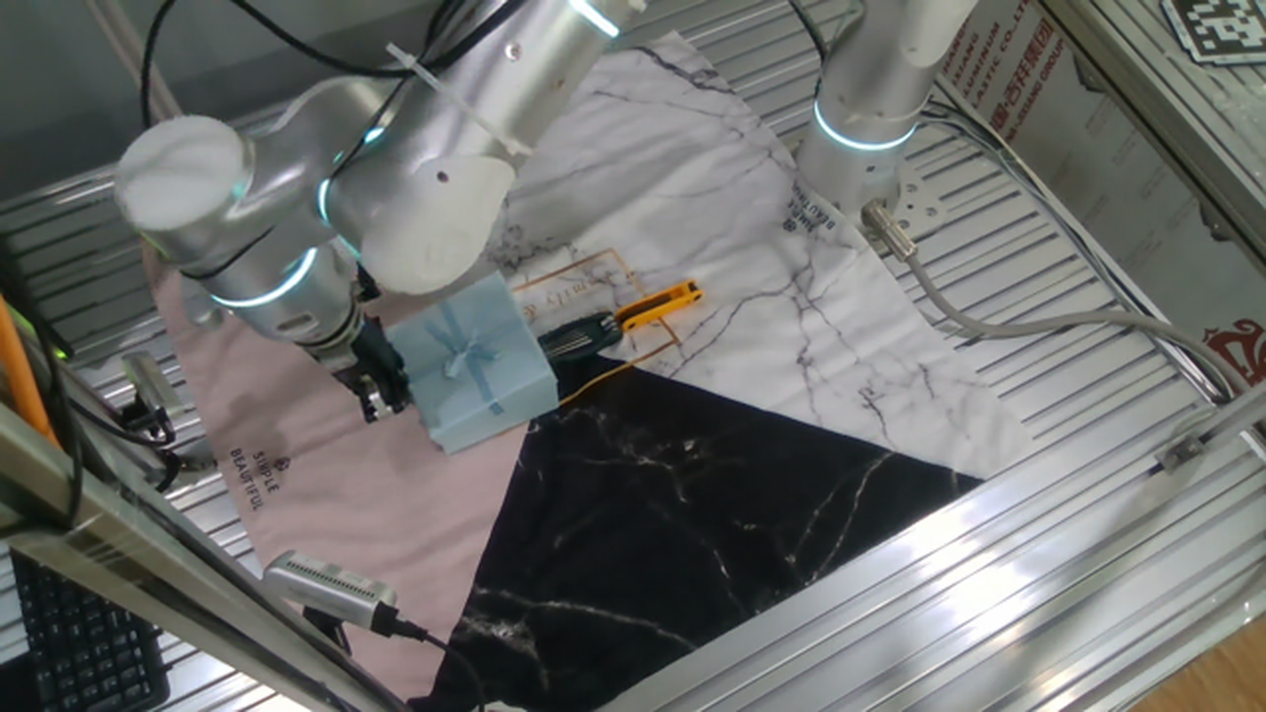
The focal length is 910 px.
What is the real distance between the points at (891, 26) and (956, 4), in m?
0.064
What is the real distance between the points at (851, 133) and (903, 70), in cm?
11.0
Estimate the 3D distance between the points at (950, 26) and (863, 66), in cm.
9.7
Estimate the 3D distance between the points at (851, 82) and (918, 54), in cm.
8.5
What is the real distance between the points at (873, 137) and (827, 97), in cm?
7.0
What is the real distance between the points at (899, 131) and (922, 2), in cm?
20.4
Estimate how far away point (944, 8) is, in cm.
89.3
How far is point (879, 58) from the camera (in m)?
0.970
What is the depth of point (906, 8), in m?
0.892
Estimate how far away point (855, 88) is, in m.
1.015
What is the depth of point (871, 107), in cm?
102.6
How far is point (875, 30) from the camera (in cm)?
95.0
